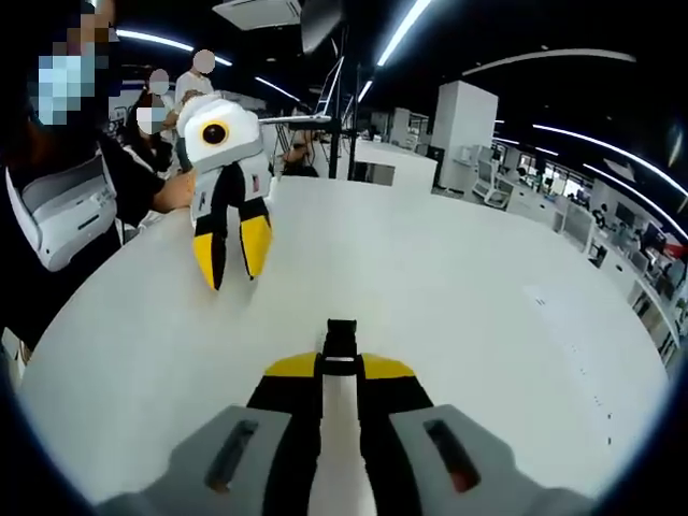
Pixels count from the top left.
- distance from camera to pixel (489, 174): 248.7 centimeters
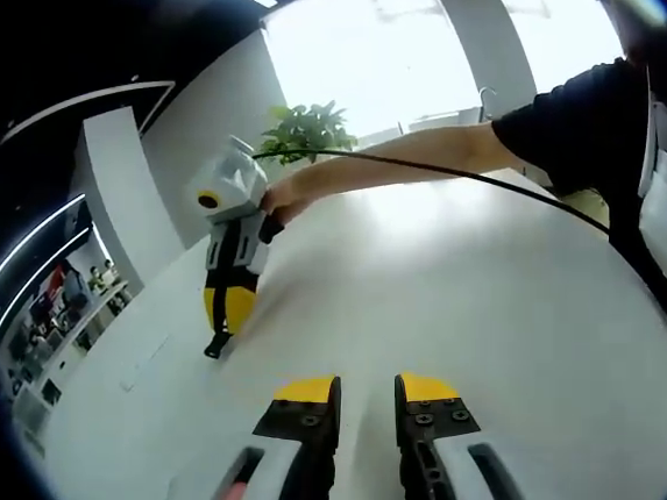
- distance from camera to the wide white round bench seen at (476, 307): 16.4 centimeters
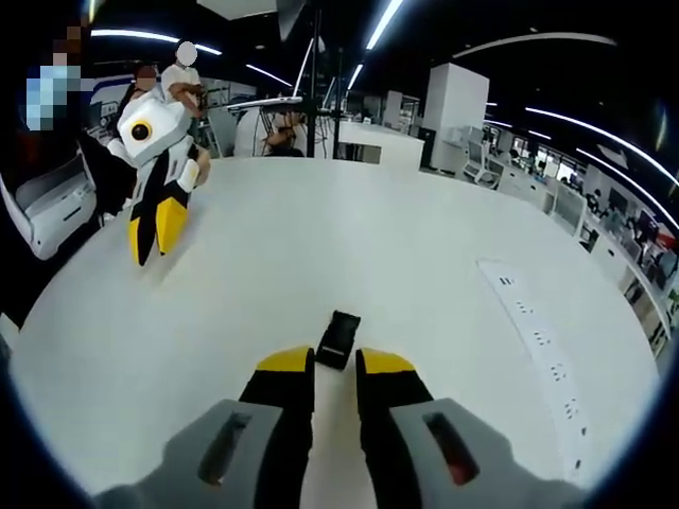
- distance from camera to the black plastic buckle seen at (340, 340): 13.5 centimeters
